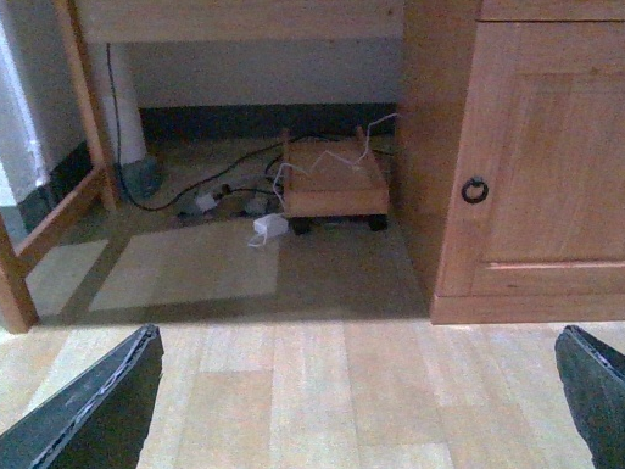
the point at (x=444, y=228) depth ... 81.0 centimeters
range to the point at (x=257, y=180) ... 146.4 centimeters
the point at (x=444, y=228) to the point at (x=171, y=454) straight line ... 54.4 centimeters
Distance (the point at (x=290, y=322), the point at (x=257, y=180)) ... 64.4 centimeters
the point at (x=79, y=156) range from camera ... 129.1 centimeters
